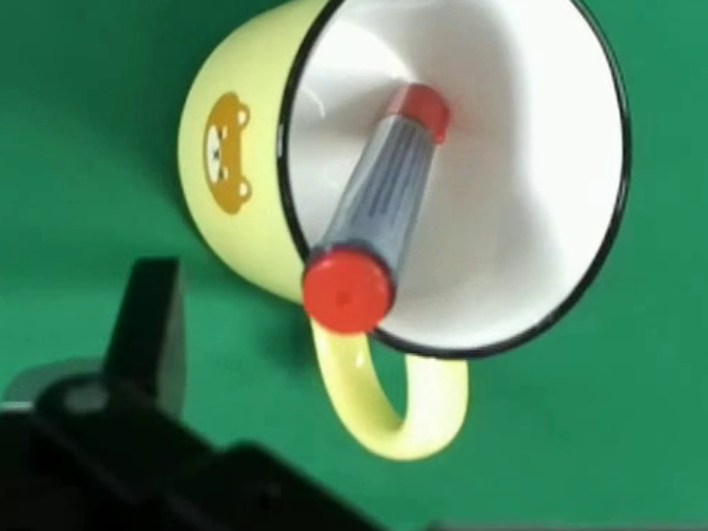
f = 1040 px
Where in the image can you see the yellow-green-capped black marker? Yellow-green-capped black marker not visible.
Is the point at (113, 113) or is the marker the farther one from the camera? The point at (113, 113).
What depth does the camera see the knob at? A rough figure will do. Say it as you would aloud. Not found.
